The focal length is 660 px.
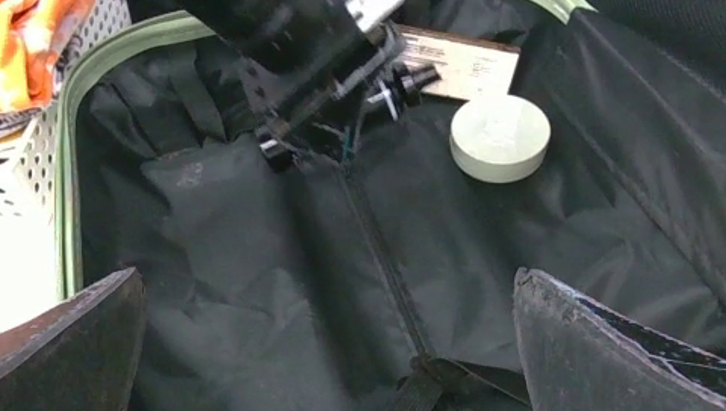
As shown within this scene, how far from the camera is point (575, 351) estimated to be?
4.39 inches

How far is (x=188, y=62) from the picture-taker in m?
0.504

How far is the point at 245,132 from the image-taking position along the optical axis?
534mm

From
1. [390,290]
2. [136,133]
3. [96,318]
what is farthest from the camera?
[136,133]

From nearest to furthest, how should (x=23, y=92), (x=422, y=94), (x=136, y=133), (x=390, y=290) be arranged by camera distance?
1. (x=23, y=92)
2. (x=390, y=290)
3. (x=136, y=133)
4. (x=422, y=94)

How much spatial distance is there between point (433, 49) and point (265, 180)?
0.580 feet

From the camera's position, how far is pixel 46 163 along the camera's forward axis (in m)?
0.486

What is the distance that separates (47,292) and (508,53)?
40.9 centimetres

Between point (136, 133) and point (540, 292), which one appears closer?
point (540, 292)

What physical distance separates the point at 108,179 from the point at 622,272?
1.231ft

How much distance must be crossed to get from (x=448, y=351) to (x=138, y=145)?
28.8 cm

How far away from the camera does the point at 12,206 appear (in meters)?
0.476

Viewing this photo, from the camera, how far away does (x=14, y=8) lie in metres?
0.433

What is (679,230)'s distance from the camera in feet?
1.429

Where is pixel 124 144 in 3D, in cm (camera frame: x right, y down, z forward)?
(-18.8, -4.8, 50.5)

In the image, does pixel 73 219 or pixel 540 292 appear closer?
pixel 540 292

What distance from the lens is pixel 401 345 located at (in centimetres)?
44.3

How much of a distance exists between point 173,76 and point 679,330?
402mm

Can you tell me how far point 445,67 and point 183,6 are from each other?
269 millimetres

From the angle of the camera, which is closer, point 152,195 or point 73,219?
point 73,219

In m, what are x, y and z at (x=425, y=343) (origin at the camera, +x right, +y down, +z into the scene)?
(0.042, 0.094, 0.444)

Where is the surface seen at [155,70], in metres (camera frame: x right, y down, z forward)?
(-0.163, -0.106, 0.504)

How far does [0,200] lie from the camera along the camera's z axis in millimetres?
470
